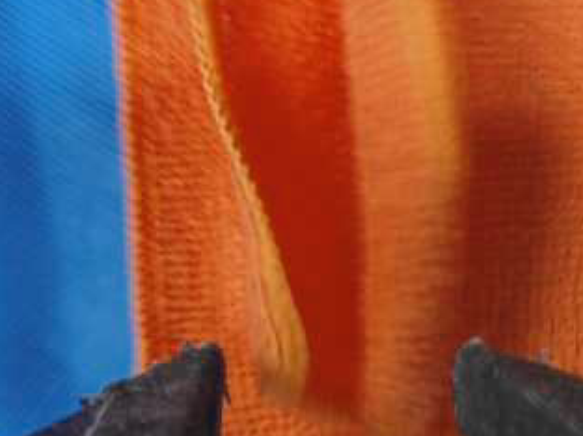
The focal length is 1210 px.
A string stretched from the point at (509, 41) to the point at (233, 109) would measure 4.4 cm.
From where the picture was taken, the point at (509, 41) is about 19.2 cm away.
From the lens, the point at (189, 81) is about 19.9 cm away.
